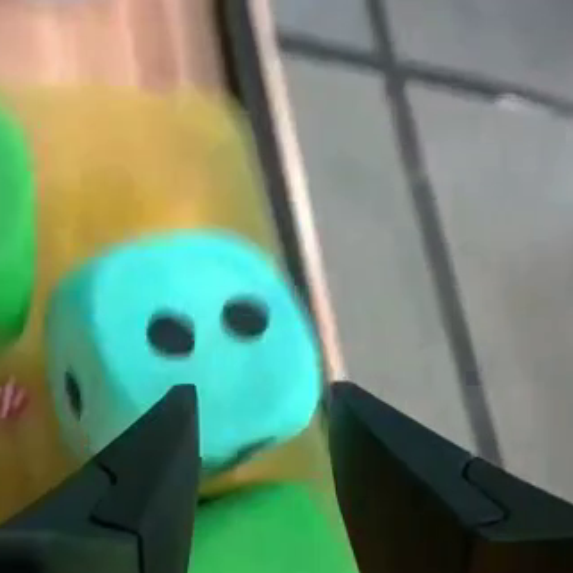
remaining fingertip advance to the small blue die ... 4 inches
required lateral move for the yellow tray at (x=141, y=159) ... left
gripper advance to level with the yellow tray ... 9 inches
Cam-frame TCP up/down to face the yellow tray ... up
the small blue die left/right from fingers ... 1 inch to the left
